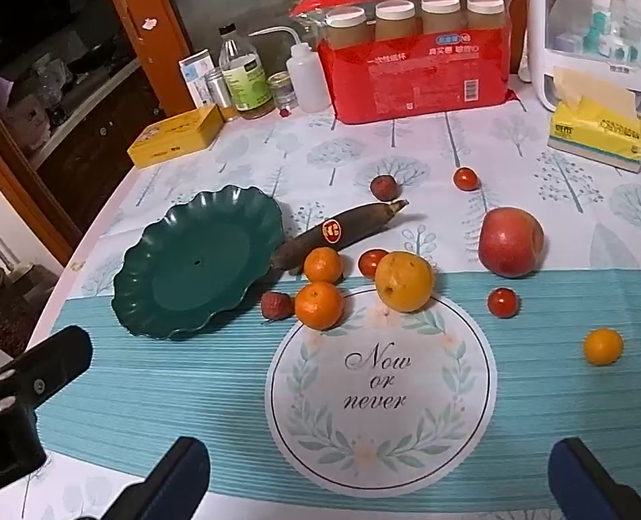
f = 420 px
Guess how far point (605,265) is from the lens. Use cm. ~34.8cm
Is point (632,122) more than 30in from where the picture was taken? no
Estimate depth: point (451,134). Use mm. ~566mm
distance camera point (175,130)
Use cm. ~73.9cm
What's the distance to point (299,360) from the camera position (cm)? ~37.4cm
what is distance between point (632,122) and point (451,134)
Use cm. ~26.6cm
